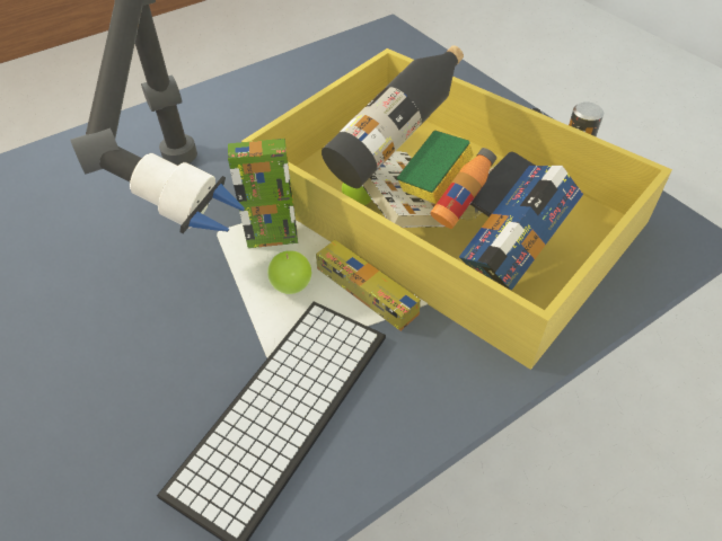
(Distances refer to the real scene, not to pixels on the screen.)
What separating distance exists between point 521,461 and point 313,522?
3.837 ft

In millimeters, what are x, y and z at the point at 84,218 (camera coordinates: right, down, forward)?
(-505, -96, 1132)

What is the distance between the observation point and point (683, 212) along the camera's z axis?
1118 mm

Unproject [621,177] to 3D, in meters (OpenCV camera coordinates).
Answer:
(0.448, -0.161, 1.072)

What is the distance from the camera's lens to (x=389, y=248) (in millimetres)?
968

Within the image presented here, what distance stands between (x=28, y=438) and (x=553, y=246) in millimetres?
856

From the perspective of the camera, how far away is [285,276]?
95.9 centimetres

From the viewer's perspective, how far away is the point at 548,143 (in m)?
1.131

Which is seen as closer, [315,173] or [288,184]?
[288,184]

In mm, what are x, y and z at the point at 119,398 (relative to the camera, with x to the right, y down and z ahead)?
(-345, 183, 887)

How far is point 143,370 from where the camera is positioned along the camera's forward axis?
91.7 centimetres

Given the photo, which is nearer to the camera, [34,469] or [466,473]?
[34,469]

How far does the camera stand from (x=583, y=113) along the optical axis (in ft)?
3.589

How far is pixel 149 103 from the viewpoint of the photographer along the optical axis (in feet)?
3.657

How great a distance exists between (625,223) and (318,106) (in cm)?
58.8

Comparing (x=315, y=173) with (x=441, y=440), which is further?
(x=315, y=173)

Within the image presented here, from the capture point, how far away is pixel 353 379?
88.4cm

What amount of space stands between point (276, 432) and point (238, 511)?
11.0 cm

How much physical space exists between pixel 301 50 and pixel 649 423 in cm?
145.7

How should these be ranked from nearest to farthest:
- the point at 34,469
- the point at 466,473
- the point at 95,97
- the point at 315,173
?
1. the point at 34,469
2. the point at 95,97
3. the point at 315,173
4. the point at 466,473

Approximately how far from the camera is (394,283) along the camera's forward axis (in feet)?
3.168

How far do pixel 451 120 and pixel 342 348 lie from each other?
0.581 metres

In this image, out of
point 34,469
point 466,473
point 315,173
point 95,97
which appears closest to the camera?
point 34,469
